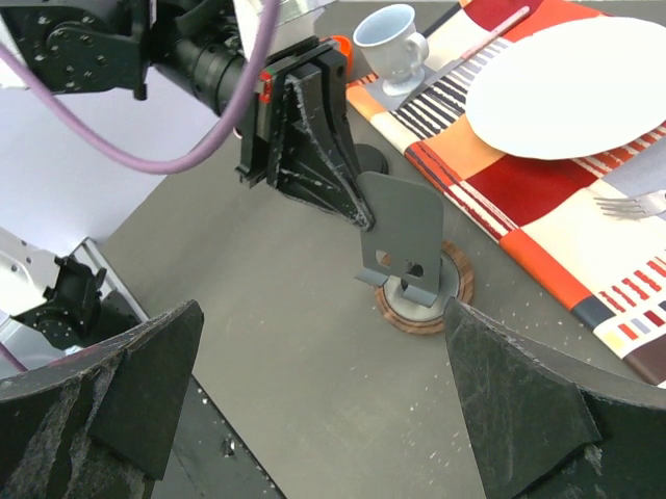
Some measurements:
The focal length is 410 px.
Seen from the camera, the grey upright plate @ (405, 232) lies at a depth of 29 cm.
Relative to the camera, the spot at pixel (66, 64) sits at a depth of 26 cm.
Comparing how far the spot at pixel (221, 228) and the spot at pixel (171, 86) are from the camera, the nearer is the spot at pixel (221, 228).
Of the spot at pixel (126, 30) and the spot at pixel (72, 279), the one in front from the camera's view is the spot at pixel (126, 30).
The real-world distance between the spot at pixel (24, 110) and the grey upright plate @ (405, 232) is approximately 68 cm.
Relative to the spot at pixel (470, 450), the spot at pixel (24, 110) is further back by 32 cm.
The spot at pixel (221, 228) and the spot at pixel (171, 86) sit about 34 cm from each other.
